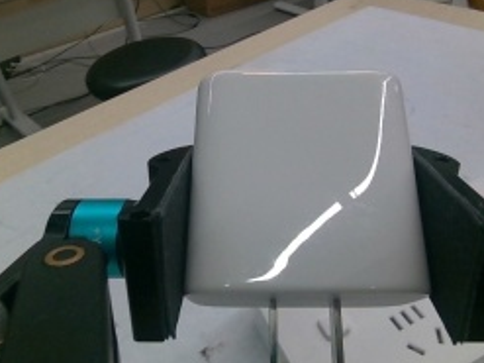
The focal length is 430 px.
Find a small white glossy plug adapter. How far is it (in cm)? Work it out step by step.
Location: (304, 228)
Edge pixels: (191, 226), (420, 226)
Size in pixels = 420 − 191 = 229 px
True size ≈ 4.8 cm
Distance = focal length × true size / size in pixels = 430 × 4.8 / 229 = 9.0 cm
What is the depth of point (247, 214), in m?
0.091
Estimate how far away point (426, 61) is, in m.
0.464
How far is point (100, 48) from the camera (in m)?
2.283
